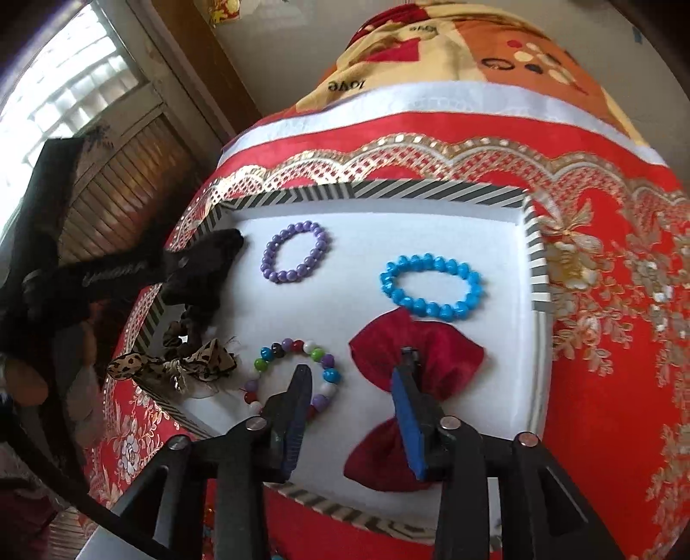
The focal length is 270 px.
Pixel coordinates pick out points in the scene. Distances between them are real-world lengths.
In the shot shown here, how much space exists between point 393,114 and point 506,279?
21.6 cm

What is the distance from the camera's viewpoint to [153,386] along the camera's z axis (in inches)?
7.52

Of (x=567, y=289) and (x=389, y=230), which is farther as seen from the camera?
(x=389, y=230)

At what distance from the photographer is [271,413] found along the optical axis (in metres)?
0.09

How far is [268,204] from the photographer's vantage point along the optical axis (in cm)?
26.6

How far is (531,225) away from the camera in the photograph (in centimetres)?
14.2

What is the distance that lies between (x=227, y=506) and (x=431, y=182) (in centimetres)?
22.1

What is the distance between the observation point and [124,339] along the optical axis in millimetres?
290

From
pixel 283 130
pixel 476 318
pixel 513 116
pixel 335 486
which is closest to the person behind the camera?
pixel 335 486

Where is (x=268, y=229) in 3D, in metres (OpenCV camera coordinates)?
(-0.085, -0.083, 0.273)

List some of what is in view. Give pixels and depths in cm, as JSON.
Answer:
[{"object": "striped tray", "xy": [537, 259], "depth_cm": 13.1}]

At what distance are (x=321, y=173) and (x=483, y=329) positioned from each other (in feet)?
0.73

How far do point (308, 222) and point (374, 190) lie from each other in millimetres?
71

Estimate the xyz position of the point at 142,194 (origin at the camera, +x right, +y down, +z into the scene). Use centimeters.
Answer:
(-42.8, -23.3, 39.8)

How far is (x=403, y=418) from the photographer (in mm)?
95

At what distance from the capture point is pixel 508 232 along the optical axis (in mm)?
178

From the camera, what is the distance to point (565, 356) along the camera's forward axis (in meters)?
0.13

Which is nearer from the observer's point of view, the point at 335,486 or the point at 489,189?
the point at 335,486
